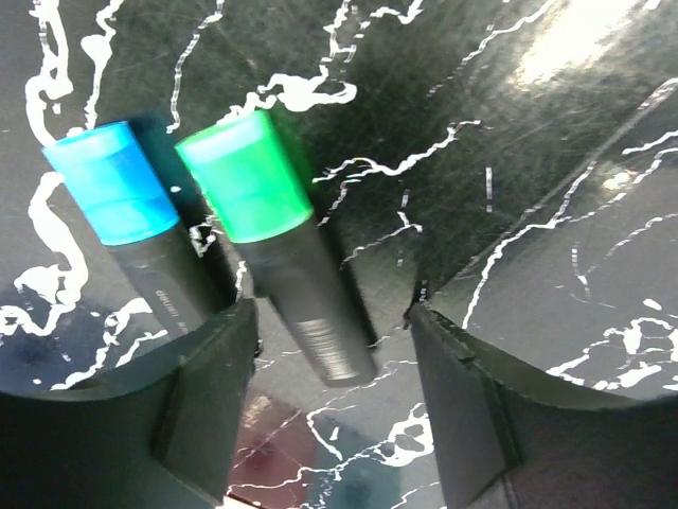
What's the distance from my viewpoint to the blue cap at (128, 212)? 12.2 centimetres.
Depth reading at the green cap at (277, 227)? 11.6 centimetres.
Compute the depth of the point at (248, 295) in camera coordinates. 15.6 centimetres.
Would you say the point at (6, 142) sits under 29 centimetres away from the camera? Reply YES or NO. YES.
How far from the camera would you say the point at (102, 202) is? 12.0 centimetres.
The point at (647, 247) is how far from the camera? 12.9 centimetres.
